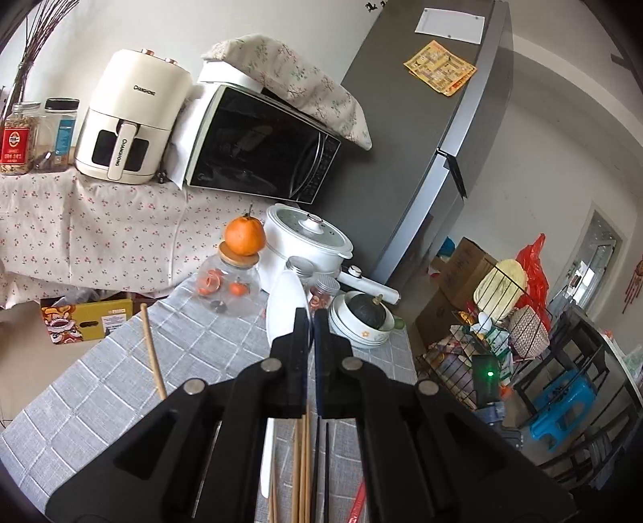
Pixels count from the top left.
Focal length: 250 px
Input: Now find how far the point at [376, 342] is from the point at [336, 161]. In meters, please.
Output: 0.72 meters
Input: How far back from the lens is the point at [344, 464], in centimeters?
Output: 28 centimeters
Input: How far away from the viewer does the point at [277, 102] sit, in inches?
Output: 21 inches
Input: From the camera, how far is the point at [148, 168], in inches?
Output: 18 inches
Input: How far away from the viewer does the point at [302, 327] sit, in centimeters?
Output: 11 centimeters
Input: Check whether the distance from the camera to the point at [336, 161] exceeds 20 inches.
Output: yes
